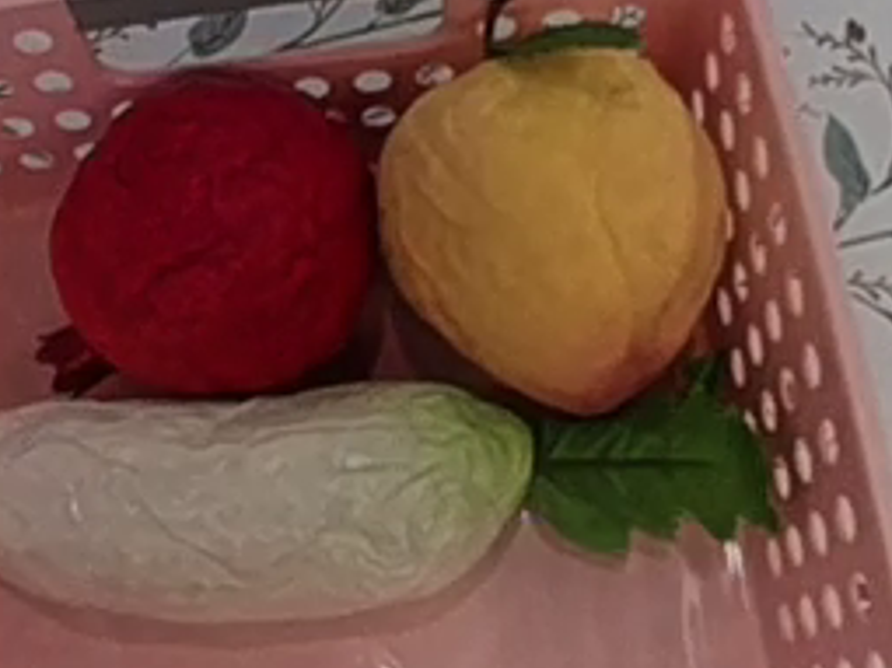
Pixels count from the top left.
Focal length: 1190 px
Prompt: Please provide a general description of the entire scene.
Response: A pink container with perforated sides holds a round red item, a yellow item resembling a peach or mango, and an elongated white item with a greenish end. Green leaves are visible near the items. The container rests on a light surface decorated with a botanical pattern.

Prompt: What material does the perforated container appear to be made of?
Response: The perforated container appears to be made of plastic.

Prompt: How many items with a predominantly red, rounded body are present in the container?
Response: There is one predominantly red, rounded item in the container.

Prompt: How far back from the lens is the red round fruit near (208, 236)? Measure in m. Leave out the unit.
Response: 0.232

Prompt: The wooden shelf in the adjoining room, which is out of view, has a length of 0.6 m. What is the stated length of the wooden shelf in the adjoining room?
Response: 0.6 m

